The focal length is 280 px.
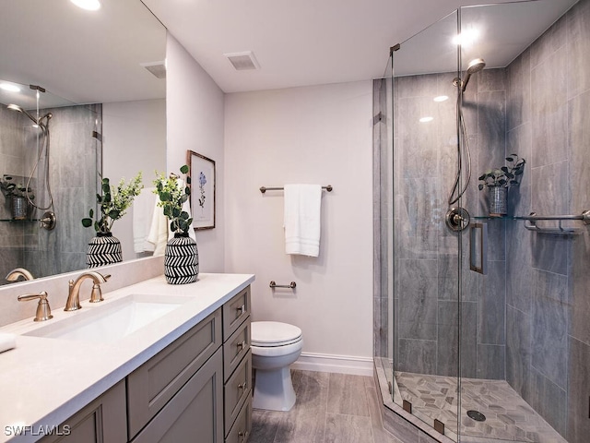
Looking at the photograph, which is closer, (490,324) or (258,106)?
(490,324)

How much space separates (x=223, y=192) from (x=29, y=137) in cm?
154

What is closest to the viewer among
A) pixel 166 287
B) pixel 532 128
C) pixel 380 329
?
pixel 166 287

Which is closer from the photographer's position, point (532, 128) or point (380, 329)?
point (532, 128)

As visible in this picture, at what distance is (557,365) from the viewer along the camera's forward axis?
154cm

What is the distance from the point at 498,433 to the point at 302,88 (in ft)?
8.72

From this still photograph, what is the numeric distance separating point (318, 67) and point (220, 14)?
800mm

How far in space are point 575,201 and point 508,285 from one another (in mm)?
668

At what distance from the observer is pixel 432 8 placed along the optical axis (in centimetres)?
151

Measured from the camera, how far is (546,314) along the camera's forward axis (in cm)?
162

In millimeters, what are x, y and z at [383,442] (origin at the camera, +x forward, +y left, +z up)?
(1587, -500, -1254)

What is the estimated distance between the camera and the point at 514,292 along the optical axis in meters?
1.82

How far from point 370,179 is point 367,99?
65 centimetres

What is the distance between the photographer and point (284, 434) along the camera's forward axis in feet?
5.39

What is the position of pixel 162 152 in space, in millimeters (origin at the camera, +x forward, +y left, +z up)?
(1633, 773, 401)

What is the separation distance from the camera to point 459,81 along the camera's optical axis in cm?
179

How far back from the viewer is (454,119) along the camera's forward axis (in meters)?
1.86

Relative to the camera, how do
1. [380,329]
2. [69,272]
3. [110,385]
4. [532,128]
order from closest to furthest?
[110,385] → [69,272] → [532,128] → [380,329]

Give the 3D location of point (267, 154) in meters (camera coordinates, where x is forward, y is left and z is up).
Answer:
(2.42, 0.24, 0.58)

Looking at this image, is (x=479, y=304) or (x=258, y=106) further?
(x=258, y=106)

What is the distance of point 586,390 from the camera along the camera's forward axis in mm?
1366

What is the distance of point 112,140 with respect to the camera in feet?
4.33

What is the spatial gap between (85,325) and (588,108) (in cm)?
242
